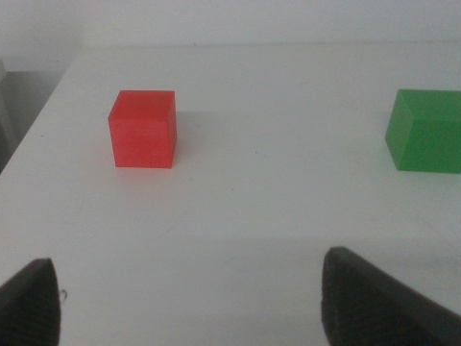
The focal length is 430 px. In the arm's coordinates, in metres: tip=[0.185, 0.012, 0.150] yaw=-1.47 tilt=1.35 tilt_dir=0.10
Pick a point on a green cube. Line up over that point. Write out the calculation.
Green cube: pixel (434, 130)
Spot straight below the gripper: below the picture
Error right in the picture ≈ 0.192 m
Error up in the picture ≈ 0.210 m
Picture right, in the arm's axes = (cos(yaw), sin(yaw)) = (cos(-1.47), sin(-1.47)) = (0.101, -0.995)
Picture up, in the arm's axes = (-sin(yaw), cos(yaw)) = (0.995, 0.101)
Move = error right × picture right + error up × picture up = 0.192 × (0.101, -0.995) + 0.210 × (0.995, 0.101) = (0.228, -0.170) m
Goal = tip + move = (0.185, 0.012) + (0.228, -0.170) = (0.413, -0.158) m
Length of the move = √(0.228² + (-0.170)²) = 0.284 m
Lined up already (within 0.02 m)? 0.284 ≥ 0.02, so no
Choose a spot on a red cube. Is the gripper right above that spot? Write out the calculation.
Red cube: pixel (143, 127)
Spot straight below the gripper: below the picture
Error right in the picture ≈ -0.034 m
Error up in the picture ≈ 0.233 m
Picture right, in the arm's axes = (cos(yaw), sin(yaw)) = (cos(-1.47), sin(-1.47)) = (0.101, -0.995)
Picture up, in the arm's axes = (-sin(yaw), cos(yaw)) = (0.995, 0.101)
Move = error right × picture right + error up × picture up = -0.034 × (0.101, -0.995) + 0.233 × (0.995, 0.101) = (0.228, 0.057) m
Goal = tip + move = (0.185, 0.012) + (0.228, 0.057) = (0.413, 0.069) m
Length of the move = √(0.228² + 0.057²) = 0.235 m
Lined up (within 0.02 m)? 0.235 ≥ 0.02, so no
